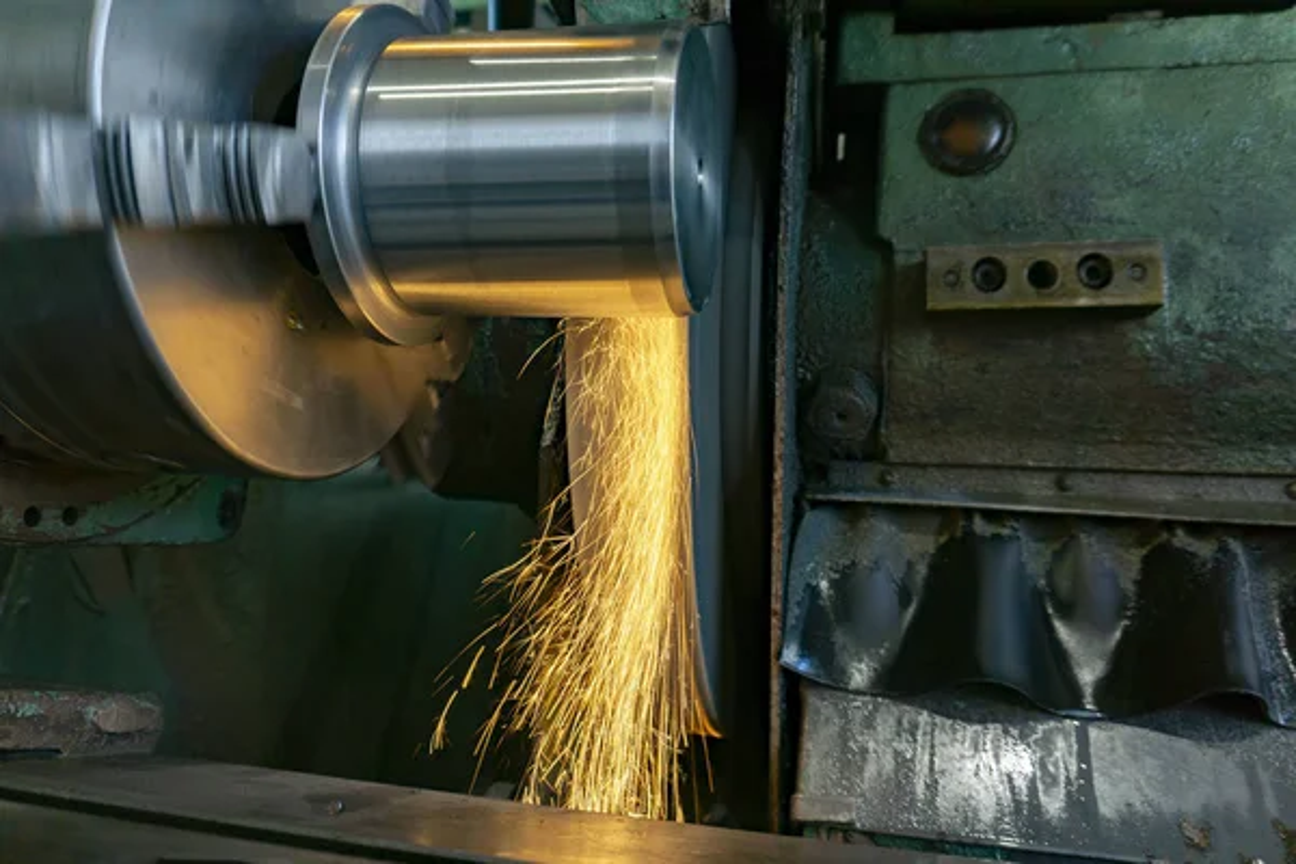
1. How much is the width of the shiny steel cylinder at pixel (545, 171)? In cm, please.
around 16.5 cm
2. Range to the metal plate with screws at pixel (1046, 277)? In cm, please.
around 80.5 cm
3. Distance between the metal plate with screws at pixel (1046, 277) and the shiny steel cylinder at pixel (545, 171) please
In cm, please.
around 35.2 cm
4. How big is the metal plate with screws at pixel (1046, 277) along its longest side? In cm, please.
around 14.2 cm
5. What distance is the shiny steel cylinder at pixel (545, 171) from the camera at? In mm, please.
around 602 mm
